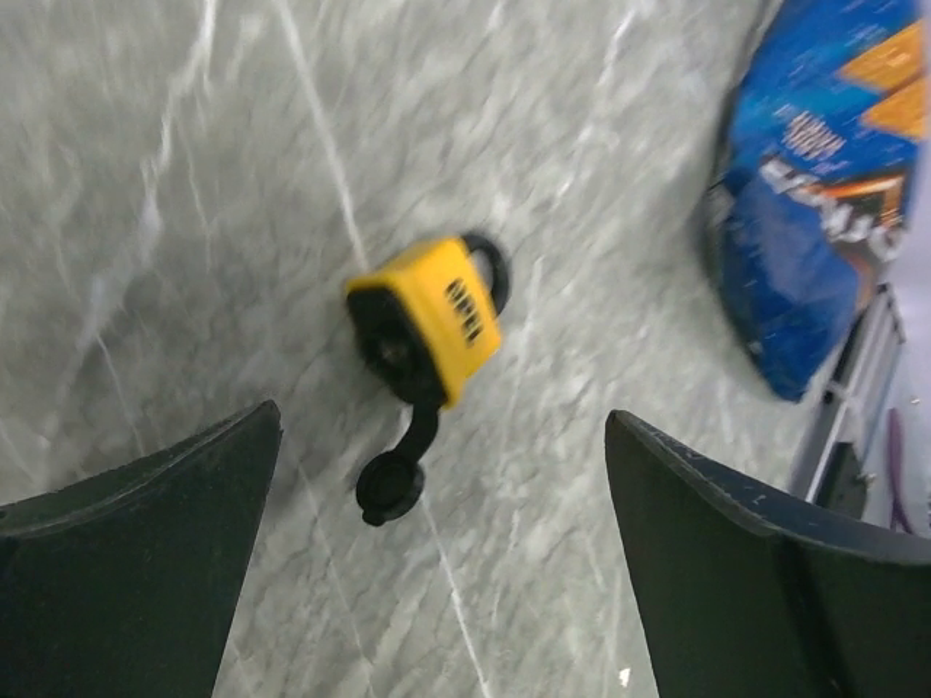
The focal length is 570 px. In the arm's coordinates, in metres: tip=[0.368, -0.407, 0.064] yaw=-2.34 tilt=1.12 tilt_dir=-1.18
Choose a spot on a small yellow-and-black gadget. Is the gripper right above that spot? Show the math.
Small yellow-and-black gadget: at (425, 311)
Where the gripper would land: (351, 415)
Error right in the image ≈ 0.007 m
Error up in the image ≈ 0.032 m
Image right, in the arm's axes = (cos(yaw), sin(yaw)) = (cos(-2.34), sin(-2.34)) = (-0.696, -0.718)
Image up, in the arm's axes = (-sin(yaw), cos(yaw)) = (0.718, -0.696)
Move = error right · image right + error up · image up = 0.007 · (-0.696, -0.718) + 0.032 · (0.718, -0.696) = (0.018, -0.027) m
Goal = tip + move = (0.368, -0.407) + (0.018, -0.027) = (0.386, -0.434) m
Length of the move = √(0.018² + (-0.027)²) = 0.032 m
Lined up (within 0.02 m)? 0.032 ≥ 0.02, so no
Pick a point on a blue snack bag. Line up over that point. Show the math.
Blue snack bag: at (825, 134)
Where the gripper would land: (351, 415)
Error right in the image ≈ 0.302 m
Error up in the image ≈ 0.177 m
Image right, in the arm's axes = (cos(yaw), sin(yaw)) = (cos(-2.34), sin(-2.34)) = (-0.696, -0.718)
Image up, in the arm's axes = (-sin(yaw), cos(yaw)) = (0.718, -0.696)
Move = error right · image right + error up · image up = 0.302 · (-0.696, -0.718) + 0.177 · (0.718, -0.696) = (-0.083, -0.340) m
Goal = tip + move = (0.368, -0.407) + (-0.083, -0.340) = (0.285, -0.747) m
Length of the move = √((-0.083)² + (-0.340)²) = 0.350 m
Lined up already (within 0.02 m)? 0.350 ≥ 0.02, so no
